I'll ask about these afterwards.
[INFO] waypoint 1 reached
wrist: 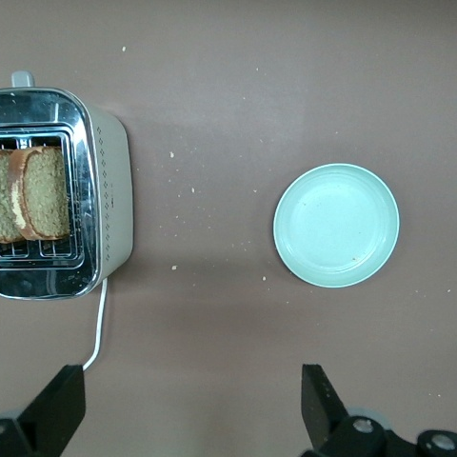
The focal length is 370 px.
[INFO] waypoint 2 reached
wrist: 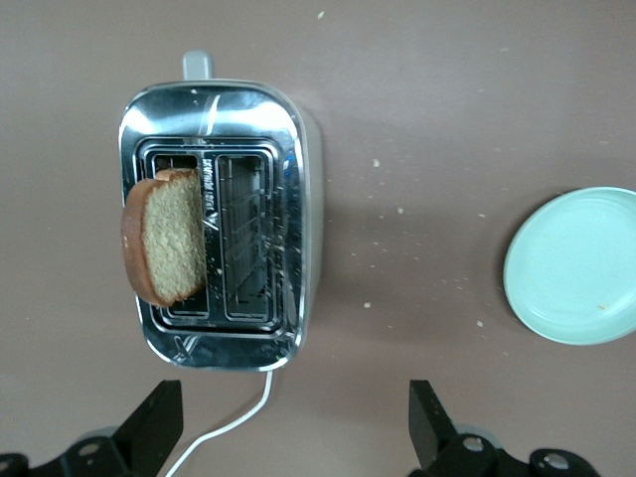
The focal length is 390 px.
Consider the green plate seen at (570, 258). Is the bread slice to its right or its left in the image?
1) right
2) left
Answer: 2
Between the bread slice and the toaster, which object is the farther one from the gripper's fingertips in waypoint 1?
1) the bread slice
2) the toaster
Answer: 2
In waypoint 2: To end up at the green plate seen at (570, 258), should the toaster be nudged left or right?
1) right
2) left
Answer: 1
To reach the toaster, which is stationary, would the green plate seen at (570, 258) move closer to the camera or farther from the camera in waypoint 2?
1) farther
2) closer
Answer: 2
